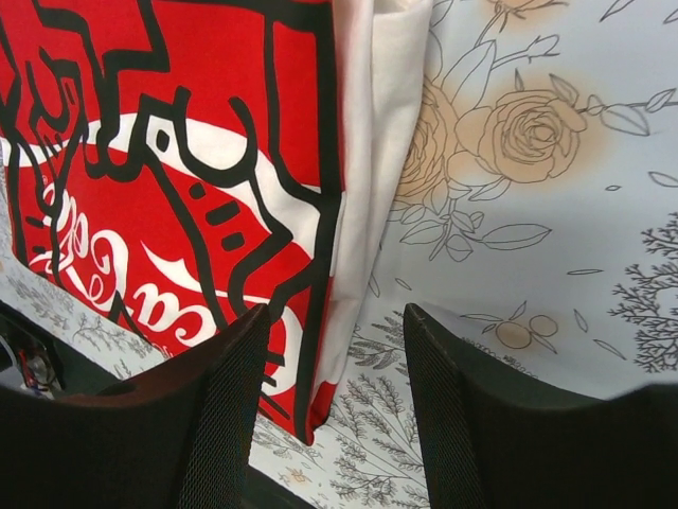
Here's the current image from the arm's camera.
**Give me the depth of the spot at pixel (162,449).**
6.0cm.

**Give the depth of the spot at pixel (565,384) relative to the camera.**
14.0cm.

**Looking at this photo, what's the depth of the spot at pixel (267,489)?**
29.0cm.

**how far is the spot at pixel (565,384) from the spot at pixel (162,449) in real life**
13.1cm.

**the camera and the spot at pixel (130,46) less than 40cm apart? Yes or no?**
Yes.

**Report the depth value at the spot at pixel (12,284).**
42.0cm.

